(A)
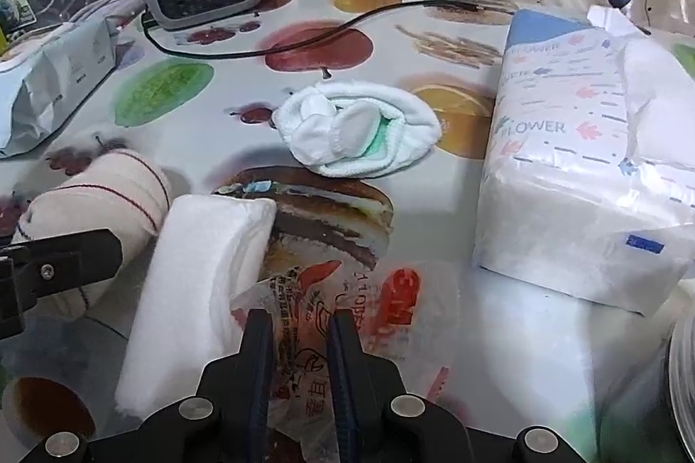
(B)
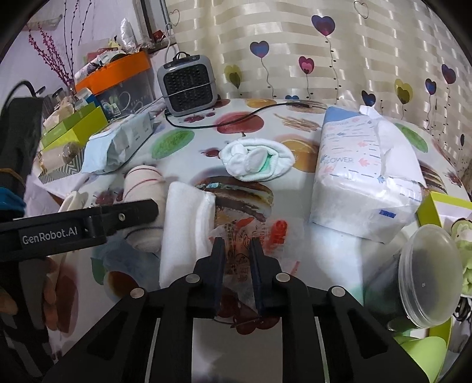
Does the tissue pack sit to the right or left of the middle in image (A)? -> right
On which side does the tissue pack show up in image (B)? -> right
